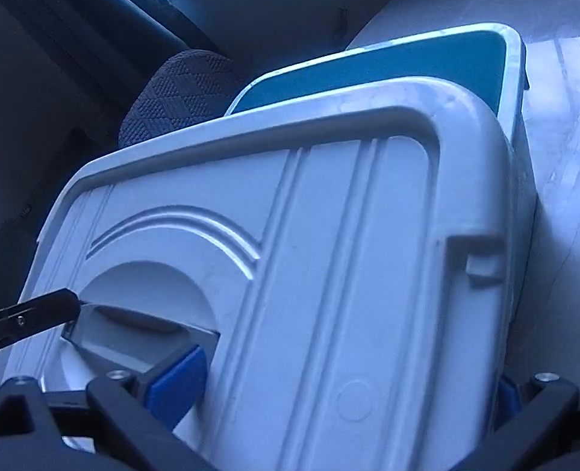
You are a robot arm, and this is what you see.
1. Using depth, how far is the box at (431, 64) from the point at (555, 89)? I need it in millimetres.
roughly 215 mm
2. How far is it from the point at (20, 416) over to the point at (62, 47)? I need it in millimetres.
Approximately 1258 mm.
